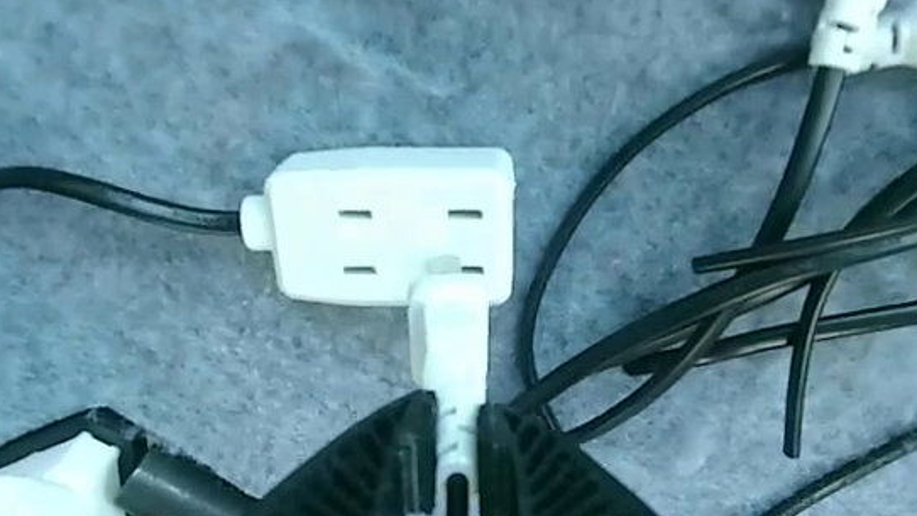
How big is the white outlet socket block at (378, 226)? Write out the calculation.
Actual span ≈ 5.8 cm
Endpoints: (241, 226), (513, 226)
Apparent span = 513 - 241 = 272 px
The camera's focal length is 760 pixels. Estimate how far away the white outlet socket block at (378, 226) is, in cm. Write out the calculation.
Depth = focal length * actual span / apparent span = 760 * 5.8 / 272 = 16.2 cm
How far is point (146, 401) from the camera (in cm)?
19.2
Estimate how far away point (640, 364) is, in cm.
18.1
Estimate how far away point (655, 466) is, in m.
0.20
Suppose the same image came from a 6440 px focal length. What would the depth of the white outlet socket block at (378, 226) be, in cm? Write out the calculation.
Depth = focal length * actual span / apparent span = 6440 * 5.8 / 272 = 137.3 cm
